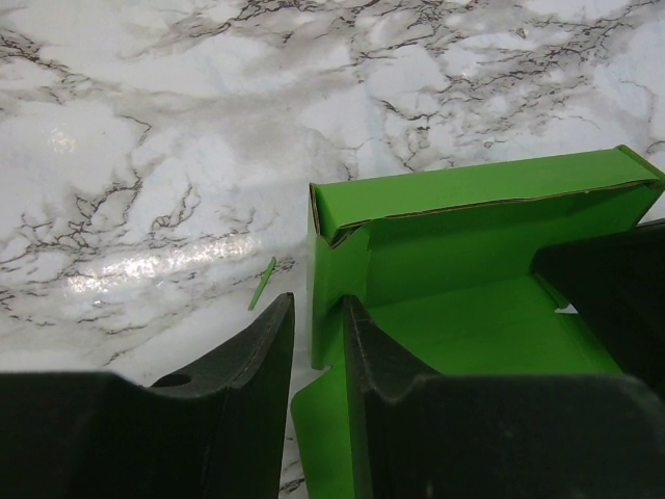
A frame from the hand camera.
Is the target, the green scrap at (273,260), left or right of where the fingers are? left
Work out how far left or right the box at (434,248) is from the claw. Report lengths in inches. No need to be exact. 2in to the right
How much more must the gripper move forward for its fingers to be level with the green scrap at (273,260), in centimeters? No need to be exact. 4cm
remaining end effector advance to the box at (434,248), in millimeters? 27mm
